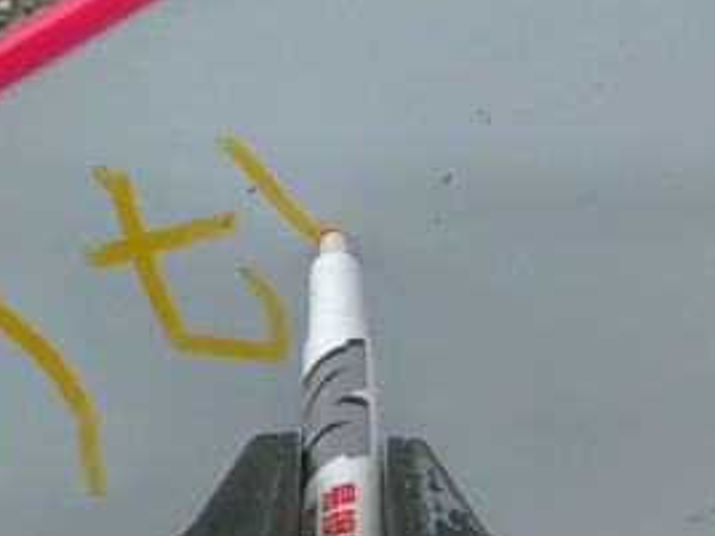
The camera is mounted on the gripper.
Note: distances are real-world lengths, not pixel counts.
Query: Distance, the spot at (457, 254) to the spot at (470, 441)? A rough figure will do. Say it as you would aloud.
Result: three centimetres
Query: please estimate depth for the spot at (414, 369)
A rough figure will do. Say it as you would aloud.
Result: nineteen centimetres
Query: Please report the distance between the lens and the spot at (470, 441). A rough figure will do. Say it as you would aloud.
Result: twenty centimetres
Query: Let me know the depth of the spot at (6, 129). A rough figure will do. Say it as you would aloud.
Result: fifteen centimetres
